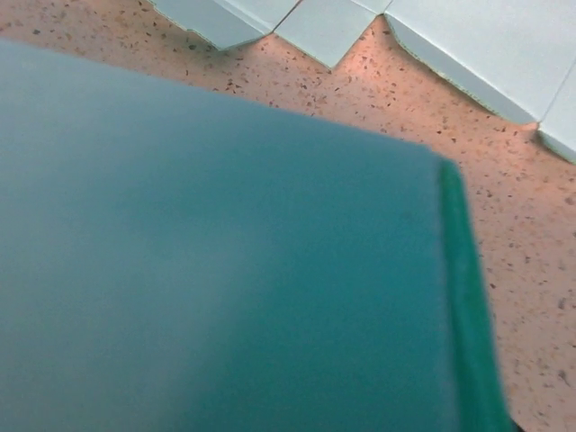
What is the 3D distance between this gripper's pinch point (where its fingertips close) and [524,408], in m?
0.13

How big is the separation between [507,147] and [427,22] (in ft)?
0.27

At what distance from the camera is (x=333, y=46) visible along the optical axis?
0.18 meters

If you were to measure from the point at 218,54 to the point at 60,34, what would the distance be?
7.7cm

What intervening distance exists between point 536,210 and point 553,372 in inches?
2.98

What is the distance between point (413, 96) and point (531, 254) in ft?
0.32

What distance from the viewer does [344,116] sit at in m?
0.17

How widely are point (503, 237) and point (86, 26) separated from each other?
0.23m

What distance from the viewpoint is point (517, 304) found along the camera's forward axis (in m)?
0.16

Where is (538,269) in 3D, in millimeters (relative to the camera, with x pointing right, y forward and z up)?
(120, 168, -24)

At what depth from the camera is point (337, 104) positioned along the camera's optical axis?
176 mm

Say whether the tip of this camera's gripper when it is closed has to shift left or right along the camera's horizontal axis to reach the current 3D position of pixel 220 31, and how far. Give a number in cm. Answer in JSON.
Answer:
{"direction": "left", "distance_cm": 3.7}

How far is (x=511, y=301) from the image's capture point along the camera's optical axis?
0.534 ft

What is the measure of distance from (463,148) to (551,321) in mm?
91

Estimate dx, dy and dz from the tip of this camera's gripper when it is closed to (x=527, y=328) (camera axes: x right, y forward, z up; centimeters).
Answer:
(10.9, 6.8, -1.5)

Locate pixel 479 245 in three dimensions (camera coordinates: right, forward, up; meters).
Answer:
(0.091, 0.168, -0.012)

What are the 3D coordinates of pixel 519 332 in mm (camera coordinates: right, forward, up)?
(106, 160, -52)

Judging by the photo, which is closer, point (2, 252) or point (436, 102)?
point (2, 252)

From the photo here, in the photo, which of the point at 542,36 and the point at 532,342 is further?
the point at 542,36

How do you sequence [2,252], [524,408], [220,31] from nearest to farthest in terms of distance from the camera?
[2,252] < [524,408] < [220,31]

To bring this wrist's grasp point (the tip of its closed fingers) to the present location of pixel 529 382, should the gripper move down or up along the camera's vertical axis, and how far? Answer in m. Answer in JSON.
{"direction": "down", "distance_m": 0.038}

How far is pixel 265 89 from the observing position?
174mm

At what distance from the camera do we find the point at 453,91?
185mm

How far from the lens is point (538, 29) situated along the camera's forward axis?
19.9 centimetres

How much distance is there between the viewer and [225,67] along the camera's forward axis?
175 mm

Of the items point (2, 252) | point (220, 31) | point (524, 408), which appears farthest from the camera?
point (220, 31)

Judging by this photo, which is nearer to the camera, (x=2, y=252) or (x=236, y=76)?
(x=2, y=252)
